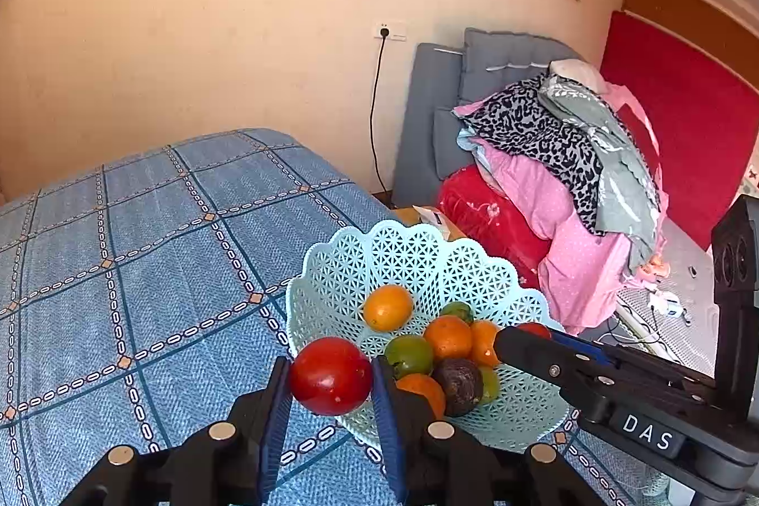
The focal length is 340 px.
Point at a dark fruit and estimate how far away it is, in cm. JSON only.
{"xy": [458, 385], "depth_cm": 20.6}
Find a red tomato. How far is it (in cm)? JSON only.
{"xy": [331, 376], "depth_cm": 11.0}
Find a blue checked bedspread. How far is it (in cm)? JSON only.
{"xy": [112, 301], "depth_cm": 27.5}
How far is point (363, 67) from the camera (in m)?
1.210
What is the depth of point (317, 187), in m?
0.431
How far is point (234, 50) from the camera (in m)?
0.936
